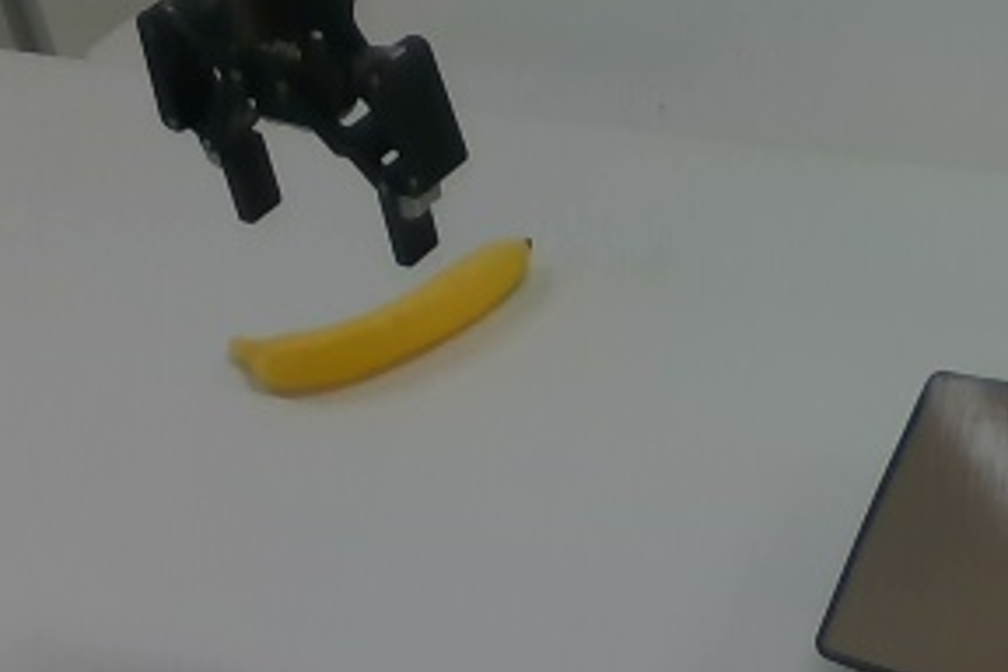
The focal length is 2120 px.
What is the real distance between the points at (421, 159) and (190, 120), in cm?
13.6
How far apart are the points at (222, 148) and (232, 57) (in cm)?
5.8
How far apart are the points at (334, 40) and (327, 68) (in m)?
0.012
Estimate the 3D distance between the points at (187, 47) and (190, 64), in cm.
1.3
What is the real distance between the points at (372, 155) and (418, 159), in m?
0.026
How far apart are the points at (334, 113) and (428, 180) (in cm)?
5.0
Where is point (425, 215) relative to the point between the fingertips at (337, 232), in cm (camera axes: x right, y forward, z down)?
4.5, -4.1, -0.7
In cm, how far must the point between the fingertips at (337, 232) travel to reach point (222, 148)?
6.1
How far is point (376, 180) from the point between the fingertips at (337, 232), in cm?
6.7
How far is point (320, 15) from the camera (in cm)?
84.0
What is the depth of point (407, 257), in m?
0.896
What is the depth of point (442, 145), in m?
0.869
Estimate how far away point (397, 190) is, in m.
0.871
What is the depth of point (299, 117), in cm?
88.0
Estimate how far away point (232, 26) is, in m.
0.830
